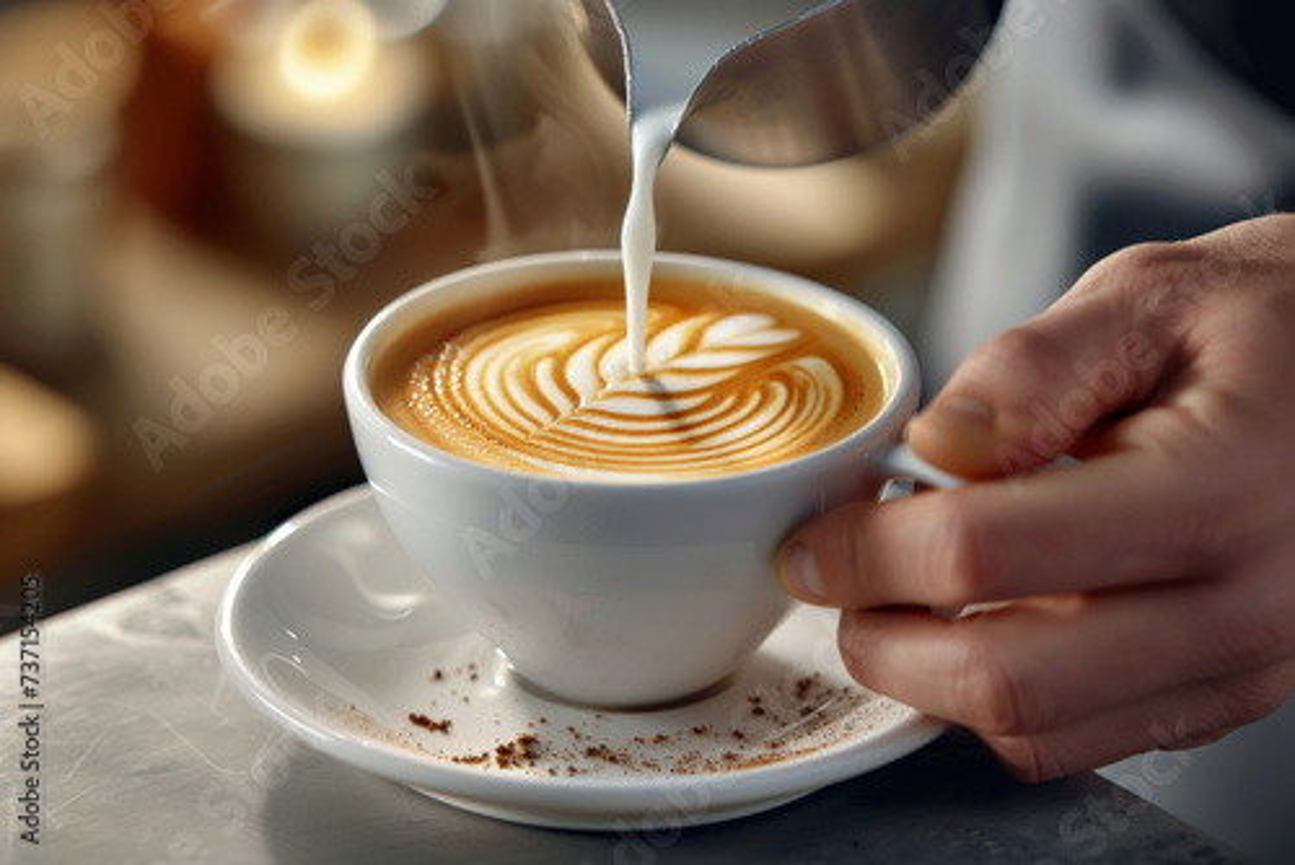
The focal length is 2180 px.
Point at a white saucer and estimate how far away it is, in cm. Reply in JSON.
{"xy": [508, 736], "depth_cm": 40.3}
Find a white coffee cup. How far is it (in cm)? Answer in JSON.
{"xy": [604, 537], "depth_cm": 37.4}
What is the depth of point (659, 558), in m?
0.377
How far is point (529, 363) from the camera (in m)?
0.433
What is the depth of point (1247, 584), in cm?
37.3
